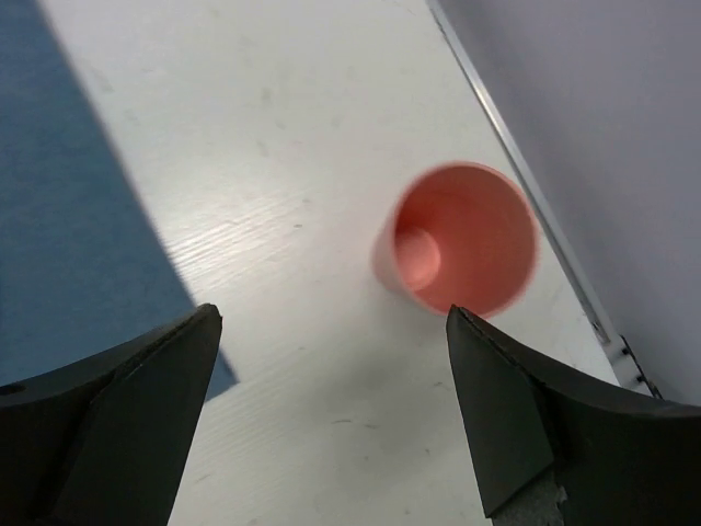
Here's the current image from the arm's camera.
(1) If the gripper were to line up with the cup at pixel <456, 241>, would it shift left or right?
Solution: I'd say right.
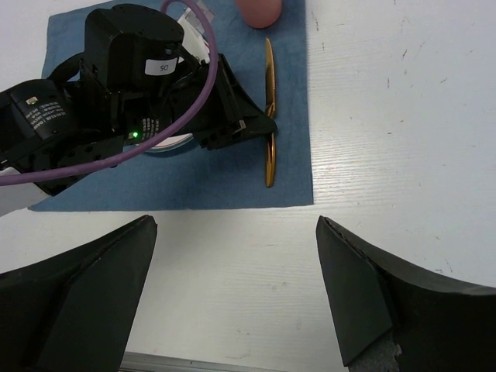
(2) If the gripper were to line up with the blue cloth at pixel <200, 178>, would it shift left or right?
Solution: I'd say left.
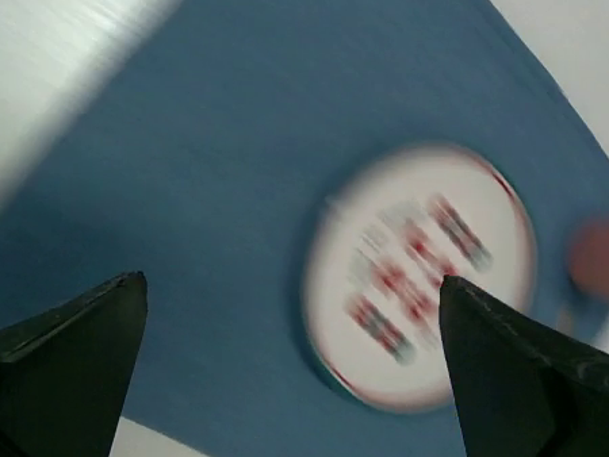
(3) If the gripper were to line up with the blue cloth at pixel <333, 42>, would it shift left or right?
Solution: I'd say right.
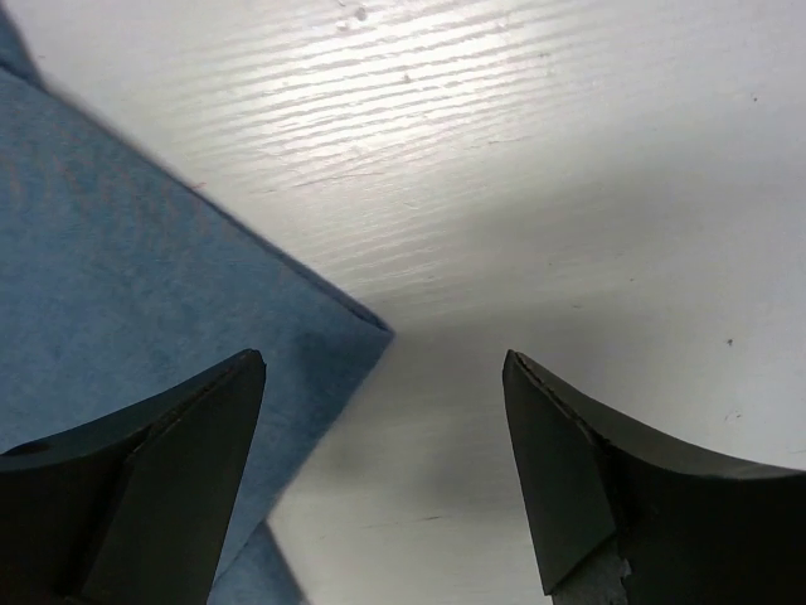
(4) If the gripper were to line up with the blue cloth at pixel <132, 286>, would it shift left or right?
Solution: I'd say left.
